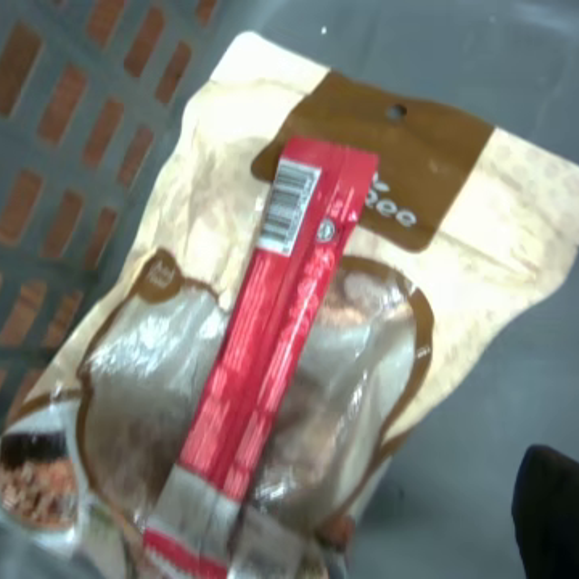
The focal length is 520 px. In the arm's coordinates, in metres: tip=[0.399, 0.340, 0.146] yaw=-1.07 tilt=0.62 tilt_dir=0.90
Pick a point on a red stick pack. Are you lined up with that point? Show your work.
Red stick pack: pixel (267, 354)
Where the gripper would land, going straight down: (294, 417)
Error right in the picture ≈ -0.009 m
Error up in the picture ≈ 0.022 m
Picture right, in the arm's axes = (cos(yaw), sin(yaw)) = (cos(-1.07), sin(-1.07)) = (0.480, -0.877)
Picture up, in the arm's axes = (-sin(yaw), cos(yaw)) = (0.877, 0.480)
Move = error right × picture right + error up × picture up = -0.009 × (0.480, -0.877) + 0.022 × (0.877, 0.480) = (0.015, 0.018) m
New position = tip + move = (0.399, 0.340) + (0.015, 0.018) = (0.414, 0.358) m
Length of the move = √(0.015² + 0.018²) = 0.023 m
Lined up (within 0.02 m)? 0.023 ≥ 0.02, so no
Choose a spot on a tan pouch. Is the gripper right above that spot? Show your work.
Tan pouch: pixel (148, 370)
Where the gripper would land, going straight down: (294, 417)
Error right in the picture ≈ -0.059 m
Error up in the picture ≈ 0.014 m
Picture right, in the arm's axes = (cos(yaw), sin(yaw)) = (cos(-1.07), sin(-1.07)) = (0.480, -0.877)
Picture up, in the arm's axes = (-sin(yaw), cos(yaw)) = (0.877, 0.480)
Move = error right × picture right + error up × picture up = -0.059 × (0.480, -0.877) + 0.014 × (0.877, 0.480) = (-0.016, 0.058) m
New position = tip + move = (0.399, 0.340) + (-0.016, 0.058) = (0.383, 0.398) m
Length of the move = √((-0.016)² + 0.058²) = 0.060 m
Lined up (within 0.02 m)? 0.060 ≥ 0.02, so no
